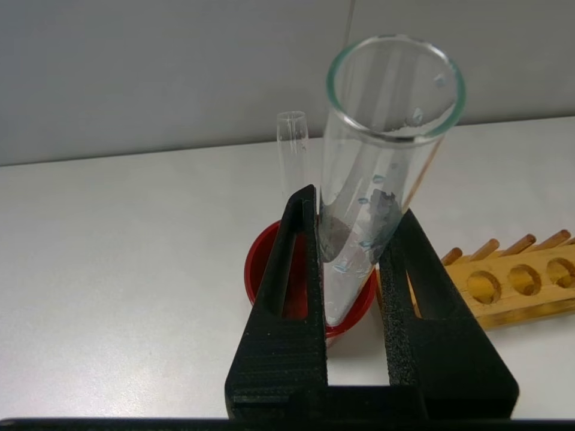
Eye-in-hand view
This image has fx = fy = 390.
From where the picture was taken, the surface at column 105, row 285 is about 32.7 centimetres away.
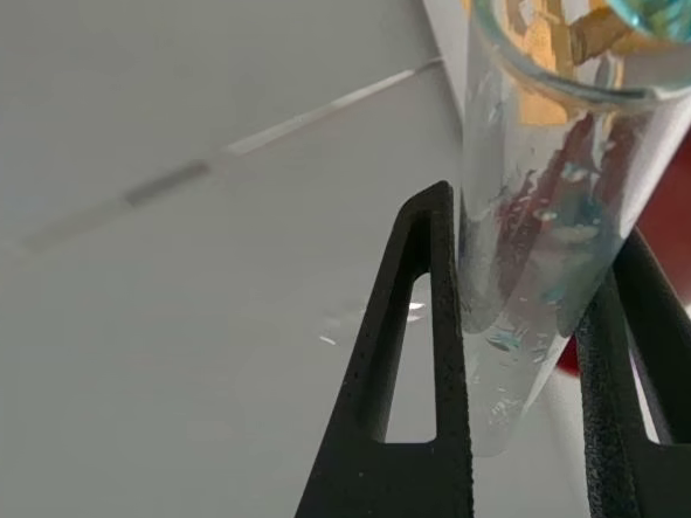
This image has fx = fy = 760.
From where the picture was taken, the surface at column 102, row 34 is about 38.0 centimetres away.
